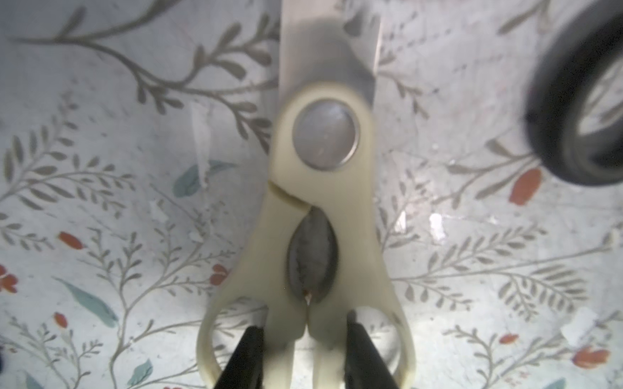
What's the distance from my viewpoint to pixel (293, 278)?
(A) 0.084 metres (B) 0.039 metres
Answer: A
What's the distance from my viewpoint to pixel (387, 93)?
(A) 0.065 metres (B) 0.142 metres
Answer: A
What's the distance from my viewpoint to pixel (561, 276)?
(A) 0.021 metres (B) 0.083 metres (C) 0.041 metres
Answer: B
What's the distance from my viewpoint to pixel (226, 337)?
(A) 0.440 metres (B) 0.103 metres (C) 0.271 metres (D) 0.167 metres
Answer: B
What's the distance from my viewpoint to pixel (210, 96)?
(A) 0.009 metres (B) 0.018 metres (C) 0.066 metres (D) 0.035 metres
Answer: C
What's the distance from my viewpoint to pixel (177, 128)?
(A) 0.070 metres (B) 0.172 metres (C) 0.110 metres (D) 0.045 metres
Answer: A
